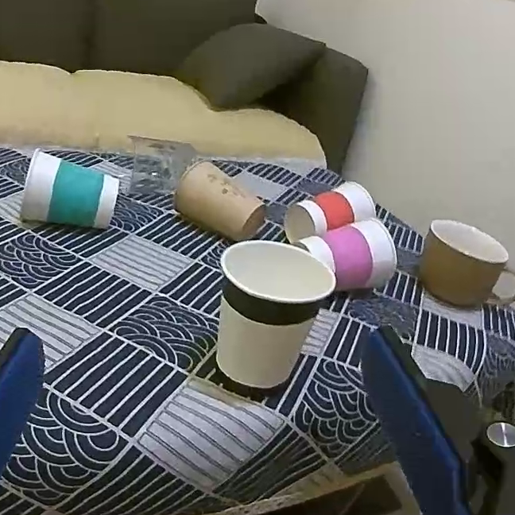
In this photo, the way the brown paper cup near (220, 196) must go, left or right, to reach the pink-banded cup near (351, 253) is right.
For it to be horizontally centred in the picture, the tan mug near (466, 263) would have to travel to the left.
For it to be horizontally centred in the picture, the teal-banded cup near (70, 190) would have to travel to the right.
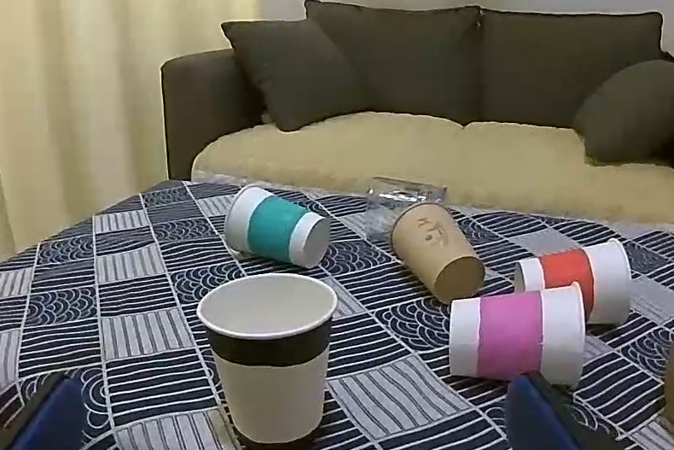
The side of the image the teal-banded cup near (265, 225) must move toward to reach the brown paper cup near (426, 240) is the right.
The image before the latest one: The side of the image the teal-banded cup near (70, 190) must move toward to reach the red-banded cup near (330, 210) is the right.
